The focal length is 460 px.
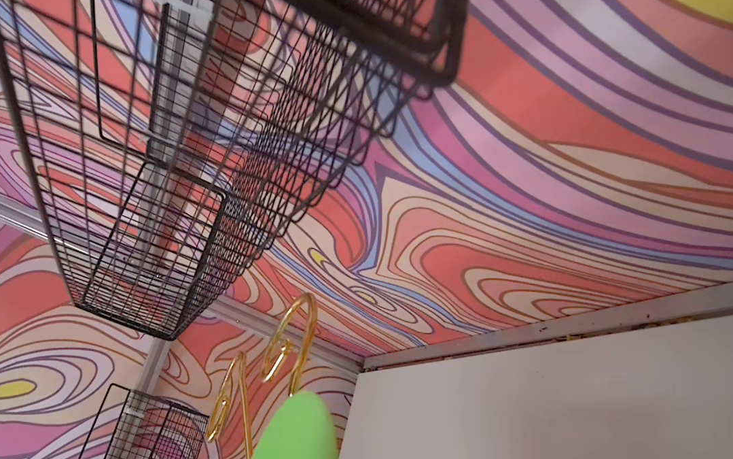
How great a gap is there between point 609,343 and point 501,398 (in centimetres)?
13.5

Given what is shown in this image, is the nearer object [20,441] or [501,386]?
[501,386]

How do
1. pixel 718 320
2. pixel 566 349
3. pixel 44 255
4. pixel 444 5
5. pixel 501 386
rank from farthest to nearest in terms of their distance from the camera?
pixel 44 255, pixel 501 386, pixel 566 349, pixel 718 320, pixel 444 5

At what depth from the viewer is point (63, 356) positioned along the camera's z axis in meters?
0.679

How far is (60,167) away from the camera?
582mm

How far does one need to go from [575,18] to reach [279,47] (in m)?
0.184

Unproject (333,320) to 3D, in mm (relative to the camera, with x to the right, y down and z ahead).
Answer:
(-62, 151, 797)

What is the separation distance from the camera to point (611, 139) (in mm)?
357

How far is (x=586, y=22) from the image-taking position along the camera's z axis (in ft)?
0.976

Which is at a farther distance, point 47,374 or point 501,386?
point 47,374

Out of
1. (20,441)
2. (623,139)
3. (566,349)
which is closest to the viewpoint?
(623,139)

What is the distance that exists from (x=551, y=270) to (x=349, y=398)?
551 millimetres

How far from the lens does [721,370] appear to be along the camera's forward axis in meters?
0.396

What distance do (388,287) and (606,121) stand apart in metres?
0.349

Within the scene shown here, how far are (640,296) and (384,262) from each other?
0.256m

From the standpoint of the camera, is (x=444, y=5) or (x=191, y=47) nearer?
(x=444, y=5)

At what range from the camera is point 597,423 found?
1.479 ft

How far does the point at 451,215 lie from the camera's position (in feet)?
1.552

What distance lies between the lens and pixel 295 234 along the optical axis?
0.588m

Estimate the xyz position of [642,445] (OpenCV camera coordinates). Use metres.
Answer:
(0.222, 0.168, 0.411)

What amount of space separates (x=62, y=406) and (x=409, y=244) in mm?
614

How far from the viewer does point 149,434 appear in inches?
27.38

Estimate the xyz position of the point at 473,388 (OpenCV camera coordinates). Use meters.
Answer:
(0.132, 0.192, 0.605)
